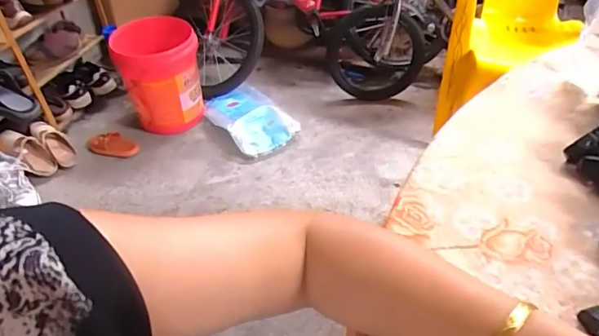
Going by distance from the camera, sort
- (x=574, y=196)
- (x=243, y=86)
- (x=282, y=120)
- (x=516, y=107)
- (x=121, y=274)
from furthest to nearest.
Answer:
(x=243, y=86) > (x=282, y=120) > (x=516, y=107) > (x=574, y=196) > (x=121, y=274)

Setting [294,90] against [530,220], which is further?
[294,90]

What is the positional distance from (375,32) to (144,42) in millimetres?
852

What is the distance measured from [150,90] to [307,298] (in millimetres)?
1336

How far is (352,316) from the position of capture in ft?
1.054

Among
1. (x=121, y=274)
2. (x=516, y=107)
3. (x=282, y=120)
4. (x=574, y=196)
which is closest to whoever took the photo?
(x=121, y=274)

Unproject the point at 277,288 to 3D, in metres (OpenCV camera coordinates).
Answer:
(-0.016, 0.084, 0.316)

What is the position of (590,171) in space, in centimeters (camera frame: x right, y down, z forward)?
(27.4, 0.3, 42.8)

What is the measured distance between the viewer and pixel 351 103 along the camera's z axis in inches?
71.48

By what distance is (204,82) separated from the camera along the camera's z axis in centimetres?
196.8

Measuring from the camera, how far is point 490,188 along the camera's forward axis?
43.3 cm

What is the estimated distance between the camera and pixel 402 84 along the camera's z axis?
1.824 meters

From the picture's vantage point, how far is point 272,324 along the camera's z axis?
1.139m

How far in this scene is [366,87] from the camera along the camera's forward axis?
6.102ft

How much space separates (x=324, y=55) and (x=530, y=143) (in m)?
1.536

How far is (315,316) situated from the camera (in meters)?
1.136

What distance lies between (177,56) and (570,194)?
4.303ft

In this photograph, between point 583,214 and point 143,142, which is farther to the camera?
point 143,142

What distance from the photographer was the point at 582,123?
499mm

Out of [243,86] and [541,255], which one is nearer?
[541,255]

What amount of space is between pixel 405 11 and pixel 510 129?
4.480 ft

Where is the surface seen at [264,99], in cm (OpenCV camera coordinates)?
(-13.1, -25.7, 171.6)

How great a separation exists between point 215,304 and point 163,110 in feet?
4.589
